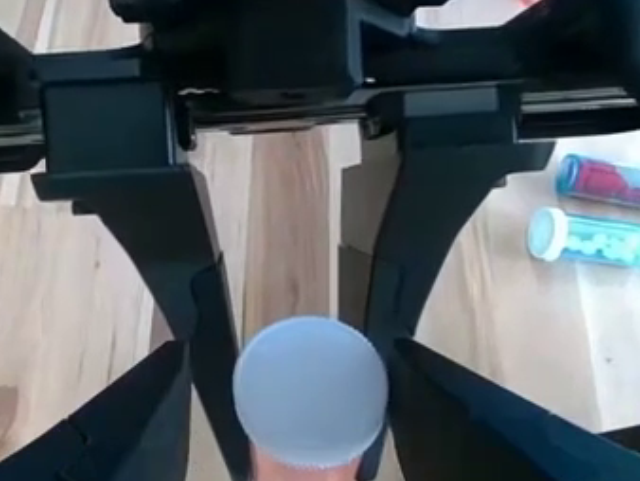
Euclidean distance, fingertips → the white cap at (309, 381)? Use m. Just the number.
0.007
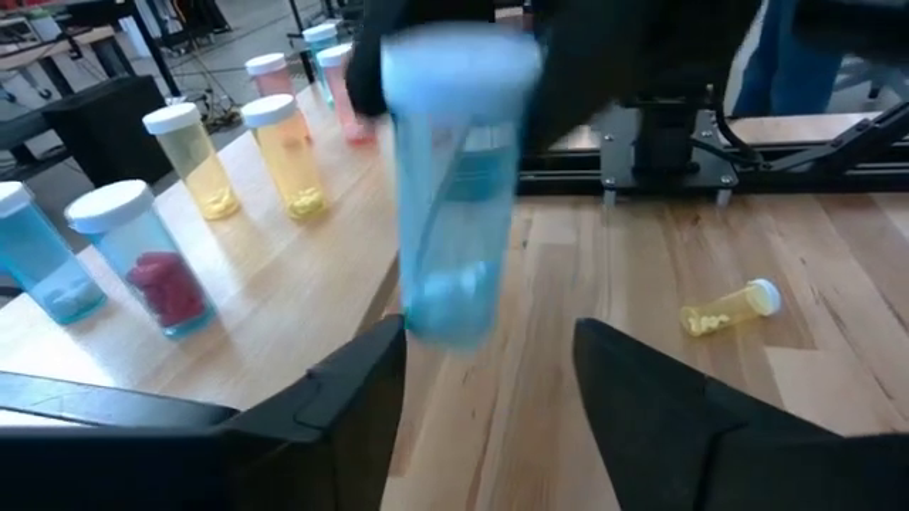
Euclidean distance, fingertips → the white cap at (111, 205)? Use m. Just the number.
0.143
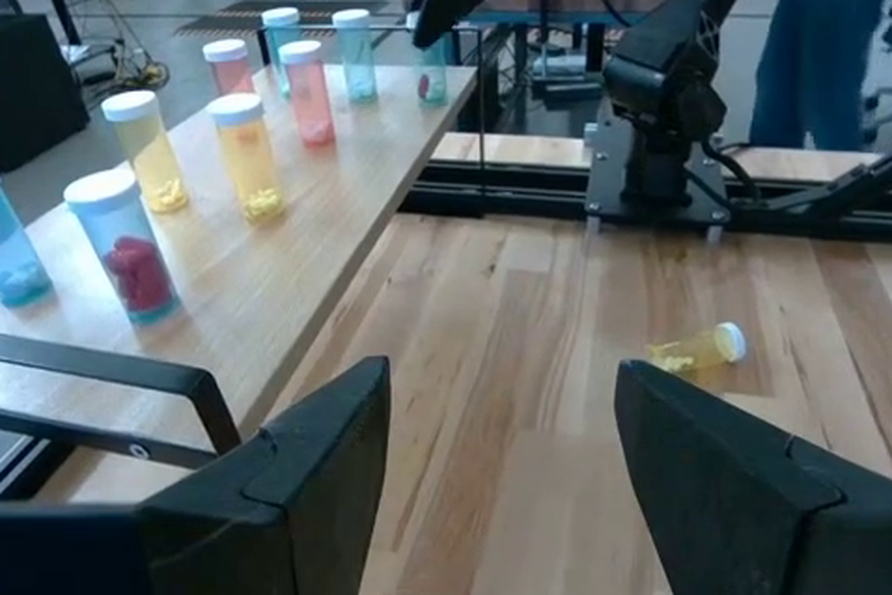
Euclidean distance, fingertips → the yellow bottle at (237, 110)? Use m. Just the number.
0.237
